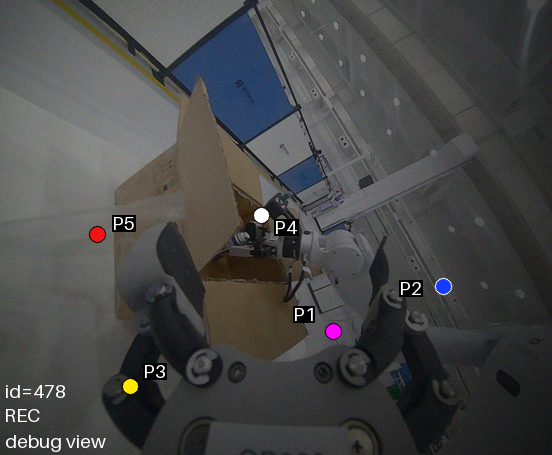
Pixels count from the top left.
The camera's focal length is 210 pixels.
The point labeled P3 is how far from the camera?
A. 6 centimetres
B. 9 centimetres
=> A. 6 centimetres
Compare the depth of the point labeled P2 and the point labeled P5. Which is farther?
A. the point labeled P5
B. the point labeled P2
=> B. the point labeled P2
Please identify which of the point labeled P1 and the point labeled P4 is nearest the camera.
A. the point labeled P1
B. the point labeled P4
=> B. the point labeled P4
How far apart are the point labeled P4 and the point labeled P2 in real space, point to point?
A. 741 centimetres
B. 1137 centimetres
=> A. 741 centimetres
